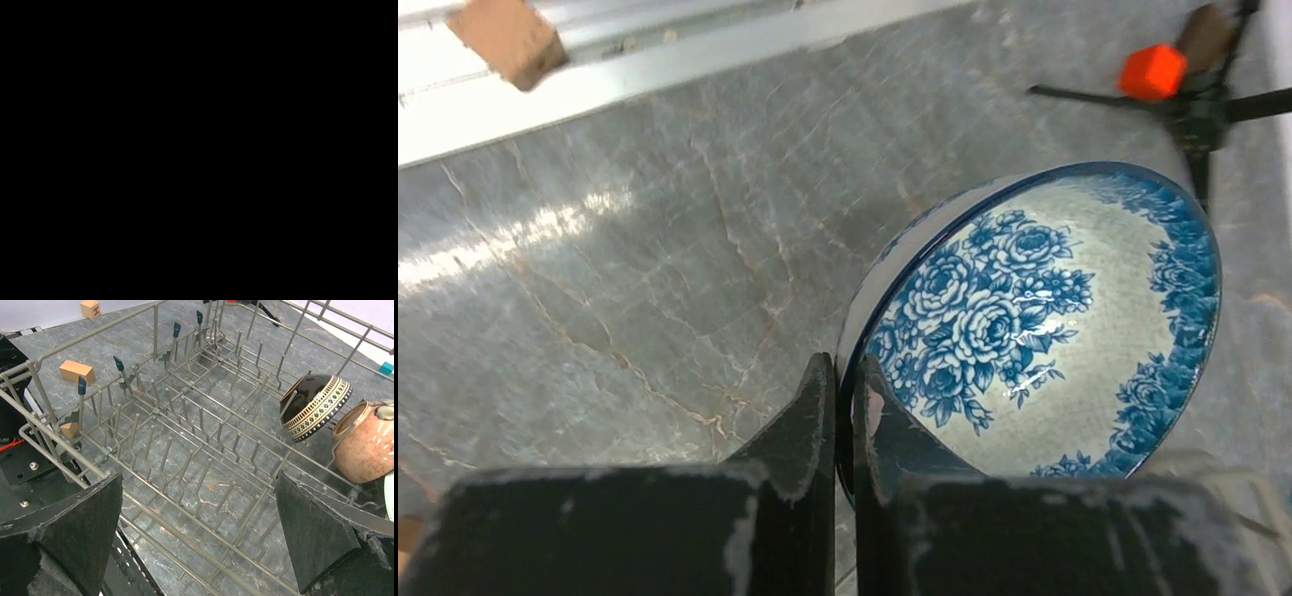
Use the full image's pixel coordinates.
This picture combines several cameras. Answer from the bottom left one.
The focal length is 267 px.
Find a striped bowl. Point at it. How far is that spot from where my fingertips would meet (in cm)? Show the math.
Where the fingertips would meet: pixel (199, 479), depth ≈ 15.0 cm
Striped bowl: pixel (314, 406), depth ≈ 35.1 cm
Ahead = object depth - fingertip depth = 35.1 - 15.0 = 20.1 cm
Right of the fingertips ≈ 15.1 cm
Down from the fingertips ≈ -7.3 cm
Straight-line distance = sqrt(ahead^2 + right^2 + down^2) = sqrt(20.1^2 + 15.1^2 + (-7.3)^2) = 26.2 cm
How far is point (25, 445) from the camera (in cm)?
37.5
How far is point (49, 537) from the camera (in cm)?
7.6
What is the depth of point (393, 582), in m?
0.060
